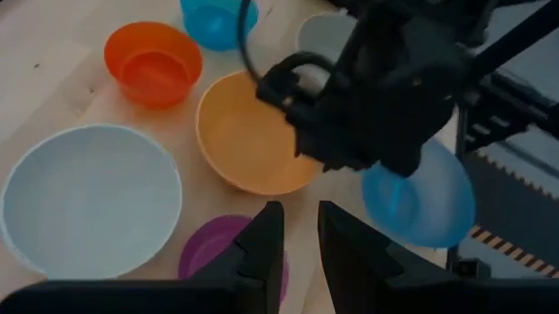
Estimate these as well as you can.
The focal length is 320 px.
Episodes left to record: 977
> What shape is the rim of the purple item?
Round
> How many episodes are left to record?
977 episodes
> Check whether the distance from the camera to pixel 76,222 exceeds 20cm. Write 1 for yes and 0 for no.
1
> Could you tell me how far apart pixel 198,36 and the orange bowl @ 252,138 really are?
18.9cm
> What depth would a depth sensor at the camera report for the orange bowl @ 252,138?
44.7cm
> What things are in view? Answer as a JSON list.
["bowls", "table", "black robot arm or gripper", "black gripper fingers"]
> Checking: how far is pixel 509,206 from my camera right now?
164.5cm
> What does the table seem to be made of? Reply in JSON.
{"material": "wood"}
